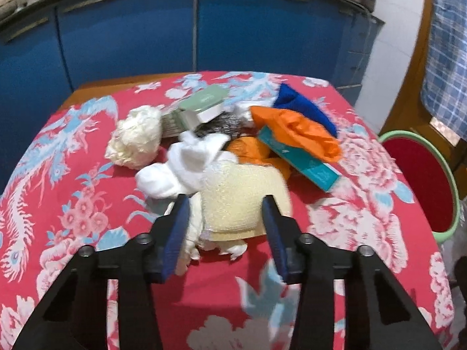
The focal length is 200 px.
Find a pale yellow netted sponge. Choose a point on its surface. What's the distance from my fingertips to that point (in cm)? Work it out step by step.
Where the fingertips would meet: at (227, 200), depth ≈ 13.1 cm
Pale yellow netted sponge: at (234, 189), depth ≈ 12.6 cm
Forward = object depth - fingertip depth = 12.6 - 13.1 = -0.5 cm
Right of the fingertips ≈ 0.5 cm
Down from the fingertips ≈ -0.8 cm
Straight-line distance = √(forward² + right² + down²) = √((-0.5)² + 0.5² + (-0.8)²) = 1.1 cm
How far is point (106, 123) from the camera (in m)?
0.261
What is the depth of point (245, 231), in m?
0.123
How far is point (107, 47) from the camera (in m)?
0.420
